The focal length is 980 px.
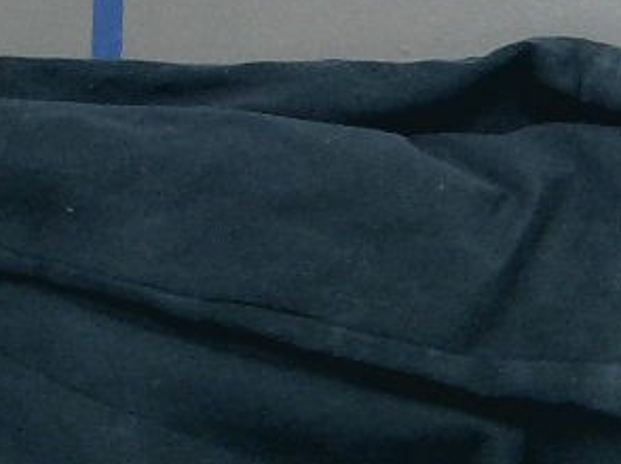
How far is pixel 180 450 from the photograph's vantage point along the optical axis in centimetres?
26.5

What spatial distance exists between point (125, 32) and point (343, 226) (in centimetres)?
9.0

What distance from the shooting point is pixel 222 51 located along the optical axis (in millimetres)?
283

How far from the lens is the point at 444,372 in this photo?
0.838 feet

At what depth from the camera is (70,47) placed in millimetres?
288

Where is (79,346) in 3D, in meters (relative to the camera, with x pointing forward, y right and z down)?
(0.269, -0.064, 0.032)

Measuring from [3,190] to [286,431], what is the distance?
10.3cm

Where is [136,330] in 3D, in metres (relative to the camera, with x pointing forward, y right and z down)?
(0.268, -0.048, 0.027)

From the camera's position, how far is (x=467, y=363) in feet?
0.837

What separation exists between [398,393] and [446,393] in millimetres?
12

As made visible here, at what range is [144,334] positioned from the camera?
0.268 m

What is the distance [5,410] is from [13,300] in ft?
0.098

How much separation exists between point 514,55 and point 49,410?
0.520 feet

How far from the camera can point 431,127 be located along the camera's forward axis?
270 mm

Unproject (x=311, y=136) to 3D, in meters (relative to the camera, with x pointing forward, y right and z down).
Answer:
(0.266, 0.000, -0.026)

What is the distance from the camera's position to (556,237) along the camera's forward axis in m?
0.259

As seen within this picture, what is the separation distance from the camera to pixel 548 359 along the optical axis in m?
0.253

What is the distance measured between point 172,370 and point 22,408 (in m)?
0.043
